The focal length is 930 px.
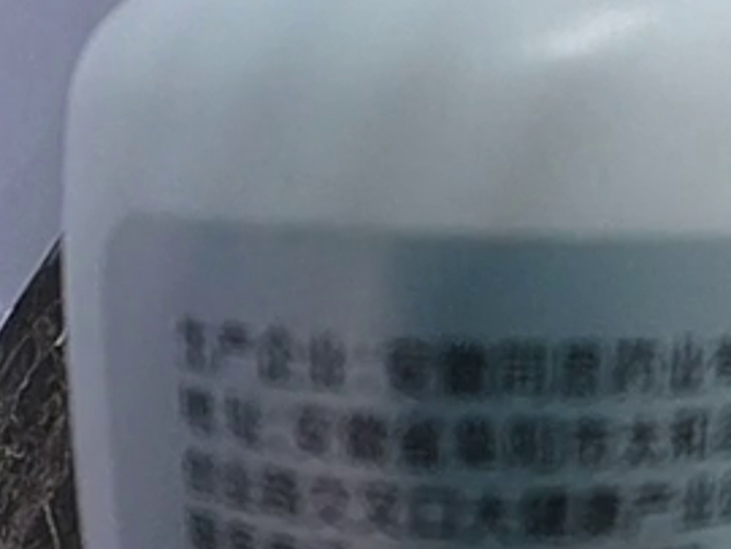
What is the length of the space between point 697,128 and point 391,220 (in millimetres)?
15

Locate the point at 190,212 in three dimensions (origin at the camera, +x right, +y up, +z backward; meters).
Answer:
(-0.009, 0.003, -0.047)

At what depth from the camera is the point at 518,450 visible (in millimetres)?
43

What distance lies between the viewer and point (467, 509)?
43 millimetres

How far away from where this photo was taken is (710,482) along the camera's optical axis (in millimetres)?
43

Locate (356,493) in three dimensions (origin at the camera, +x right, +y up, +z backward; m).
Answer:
(-0.001, -0.011, -0.045)

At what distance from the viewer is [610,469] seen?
0.042 meters

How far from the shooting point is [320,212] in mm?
44

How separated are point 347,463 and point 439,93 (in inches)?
0.71

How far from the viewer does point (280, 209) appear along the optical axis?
0.044 meters

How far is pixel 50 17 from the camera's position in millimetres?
570

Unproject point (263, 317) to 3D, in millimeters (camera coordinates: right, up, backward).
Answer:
(-5, -2, -45)

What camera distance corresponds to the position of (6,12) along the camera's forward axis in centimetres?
54.6

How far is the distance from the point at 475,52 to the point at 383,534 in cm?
2.3

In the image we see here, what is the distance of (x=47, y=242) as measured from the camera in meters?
0.587

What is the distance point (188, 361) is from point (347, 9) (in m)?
0.020
